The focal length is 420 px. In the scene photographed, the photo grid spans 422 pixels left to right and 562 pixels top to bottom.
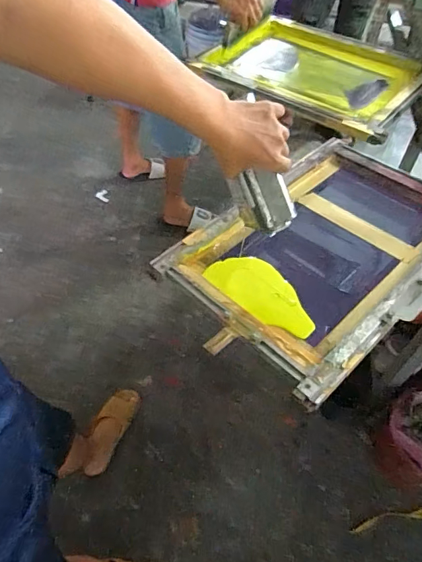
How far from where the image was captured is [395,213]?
868 millimetres

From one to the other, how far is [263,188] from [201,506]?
1037mm

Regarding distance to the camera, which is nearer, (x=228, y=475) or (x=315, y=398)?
(x=315, y=398)

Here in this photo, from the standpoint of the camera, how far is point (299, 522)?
119.8 cm

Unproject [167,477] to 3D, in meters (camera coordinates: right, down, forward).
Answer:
(-0.133, 0.603, 1.273)

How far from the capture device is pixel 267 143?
0.51 meters

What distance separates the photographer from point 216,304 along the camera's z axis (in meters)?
0.73

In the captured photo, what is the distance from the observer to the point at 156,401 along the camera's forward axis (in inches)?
55.46

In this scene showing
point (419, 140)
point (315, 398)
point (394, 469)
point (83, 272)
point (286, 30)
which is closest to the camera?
point (315, 398)

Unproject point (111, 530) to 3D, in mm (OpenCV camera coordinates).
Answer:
(-276, 695, 1158)

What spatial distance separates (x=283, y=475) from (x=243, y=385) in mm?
310

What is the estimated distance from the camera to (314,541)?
3.807 feet

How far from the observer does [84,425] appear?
1309 mm

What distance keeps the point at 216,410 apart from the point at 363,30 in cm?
178.3

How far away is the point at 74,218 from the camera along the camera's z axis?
194.8cm

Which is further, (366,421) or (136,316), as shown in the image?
(136,316)

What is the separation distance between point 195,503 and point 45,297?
940 mm

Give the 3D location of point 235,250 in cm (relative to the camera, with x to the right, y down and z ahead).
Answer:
(5.0, -6.1, 83.7)

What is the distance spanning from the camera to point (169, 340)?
60.64 inches

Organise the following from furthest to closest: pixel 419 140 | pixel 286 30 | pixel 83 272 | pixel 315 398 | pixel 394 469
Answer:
pixel 83 272 > pixel 286 30 > pixel 394 469 > pixel 419 140 > pixel 315 398

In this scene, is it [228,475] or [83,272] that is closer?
[228,475]

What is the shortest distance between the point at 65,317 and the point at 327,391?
122.0 centimetres

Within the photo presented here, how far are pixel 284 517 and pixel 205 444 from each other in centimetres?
31.8
